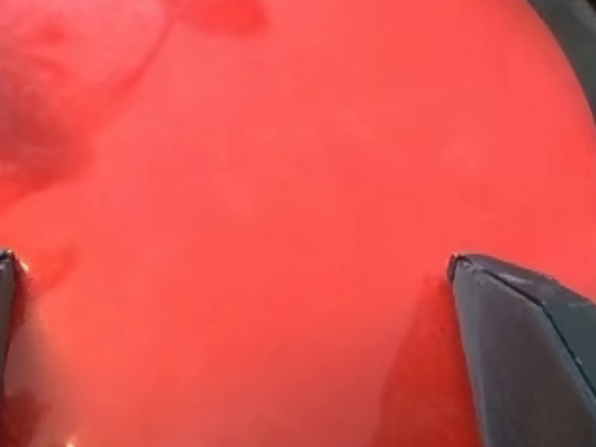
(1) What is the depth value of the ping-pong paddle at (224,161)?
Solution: Close to 13.8 cm.
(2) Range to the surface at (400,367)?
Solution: The camera is 13.4 cm from the surface at (400,367).
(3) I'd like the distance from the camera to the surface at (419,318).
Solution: Approximately 13.8 cm.
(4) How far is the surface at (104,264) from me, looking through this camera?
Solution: Roughly 12.2 cm.
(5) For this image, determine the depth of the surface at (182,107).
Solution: Maybe 13.9 cm.
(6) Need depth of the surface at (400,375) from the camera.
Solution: Its depth is about 13.3 cm.
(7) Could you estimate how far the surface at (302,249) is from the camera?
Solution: The surface at (302,249) sits about 13.7 cm away.
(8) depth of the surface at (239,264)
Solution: Its depth is about 13.2 cm.
